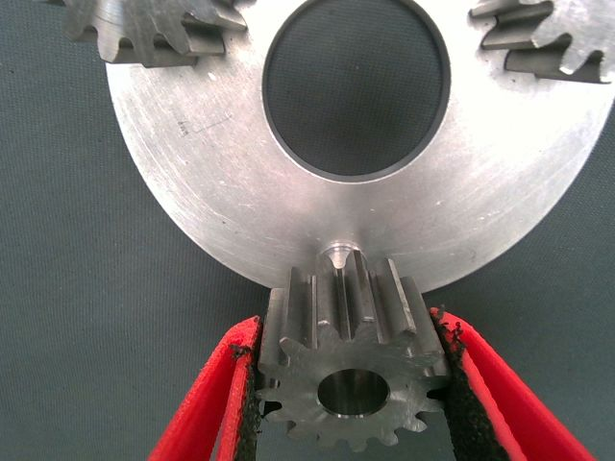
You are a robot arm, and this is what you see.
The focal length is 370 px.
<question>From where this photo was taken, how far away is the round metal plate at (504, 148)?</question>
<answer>10.6 cm, roughly.</answer>
